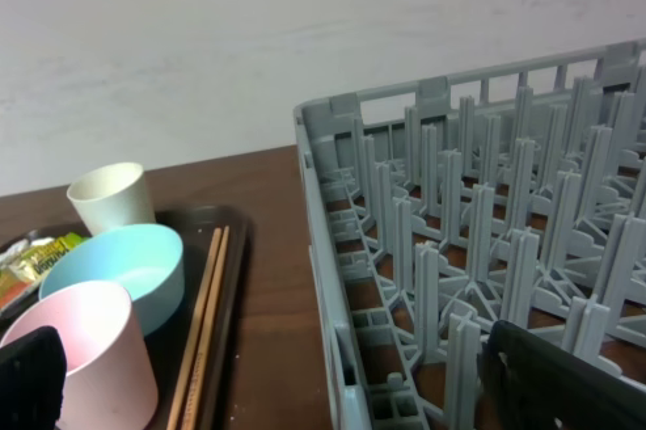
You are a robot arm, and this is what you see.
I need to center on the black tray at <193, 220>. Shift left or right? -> From what I can see, left.
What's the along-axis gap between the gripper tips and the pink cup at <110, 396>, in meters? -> Roughly 0.09 m ahead of the tips.
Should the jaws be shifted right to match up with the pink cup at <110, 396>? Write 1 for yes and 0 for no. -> 0
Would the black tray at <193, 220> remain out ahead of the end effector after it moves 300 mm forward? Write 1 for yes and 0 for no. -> 1
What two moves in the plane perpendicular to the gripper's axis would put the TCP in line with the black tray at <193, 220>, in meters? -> The gripper should go 0.08 m to the left and 0.14 m down.
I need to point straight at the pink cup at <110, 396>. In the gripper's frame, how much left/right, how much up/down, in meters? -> To center the pink cup at <110, 396> on the tool axis, the gripper moves 0.08 m to the left and 0.12 m down.
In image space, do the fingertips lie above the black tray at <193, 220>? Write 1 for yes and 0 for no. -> 0.
